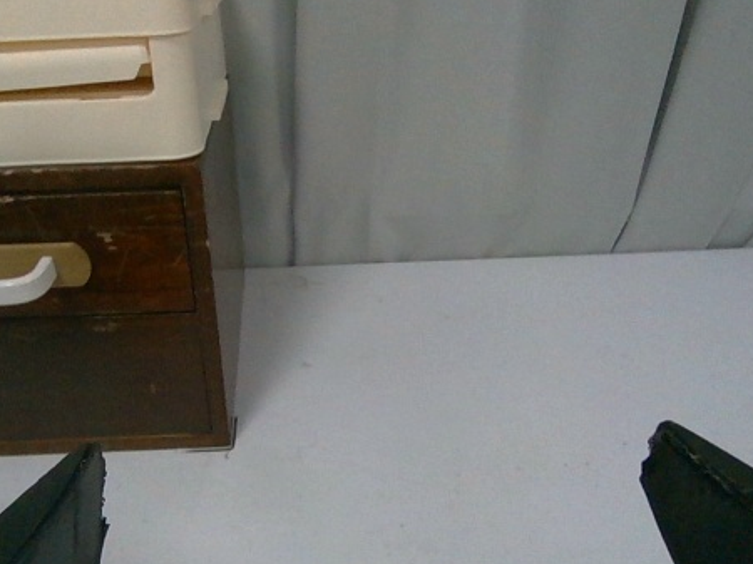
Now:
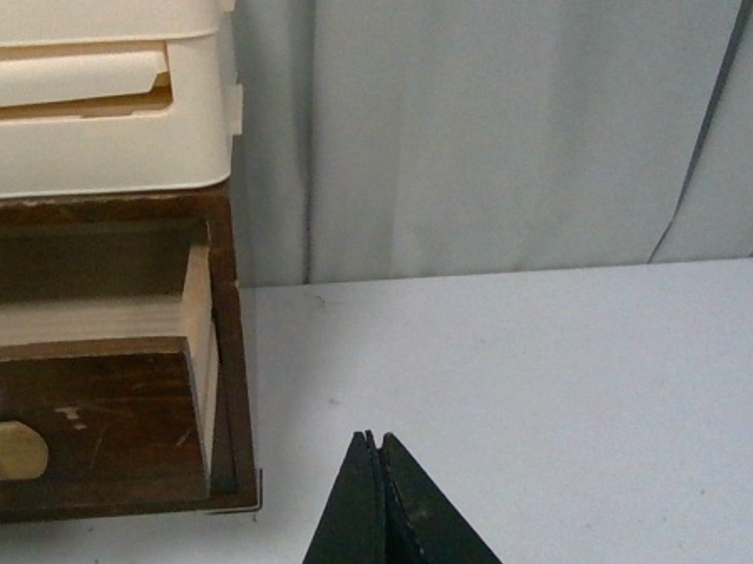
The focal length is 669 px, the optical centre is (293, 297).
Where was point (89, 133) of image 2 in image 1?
[85, 112]
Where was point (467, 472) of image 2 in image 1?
[419, 426]
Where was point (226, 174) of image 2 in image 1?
[199, 150]
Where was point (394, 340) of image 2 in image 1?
[366, 315]
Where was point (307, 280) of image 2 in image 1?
[292, 262]
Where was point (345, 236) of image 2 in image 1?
[327, 222]
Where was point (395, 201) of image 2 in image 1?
[372, 190]
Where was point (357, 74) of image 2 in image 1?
[335, 74]
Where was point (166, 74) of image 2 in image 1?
[148, 65]
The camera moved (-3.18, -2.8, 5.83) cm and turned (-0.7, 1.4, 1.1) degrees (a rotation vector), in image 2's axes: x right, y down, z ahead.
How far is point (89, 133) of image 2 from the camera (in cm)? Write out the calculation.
Same point in image 1: (85, 112)
Lens distortion: small
Corrected for the turn = (85, 112) rotated by (0.7, -1.4, -1.1) degrees = (63, 106)
Parallax in y = 106 − 133 = -27 px
Pixels from centre = 106 − 297 = -191 px
Depth = (focal length × move down − pixels from centre × move ahead) ÷ parallax = (669 × (-2.8) − (-191) × 5.83) ÷ (-27) = (-1873.2 − (-1113.53)) ÷ (-27) = -759.67 ÷ (-27) = 28.1 cm
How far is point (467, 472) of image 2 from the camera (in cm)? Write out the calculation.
Same point in image 1: (419, 426)
Lens distortion: small
Corrected for the turn = (419, 426) rotated by (0.7, -1.4, -1.1) degrees = (404, 415)
Parallax in x = 404 − 467 = -63 px
Pixels from centre = 404 − 293 = 111 px
Depth = (focal length × move right − pixels from centre × move ahead) ÷ parallax = (669 × (-3.18) − 111 × 5.83) ÷ (-63) = (-2127.42 − 647.13) ÷ (-63) = -2774.55 ÷ (-63) = 44.0 cm
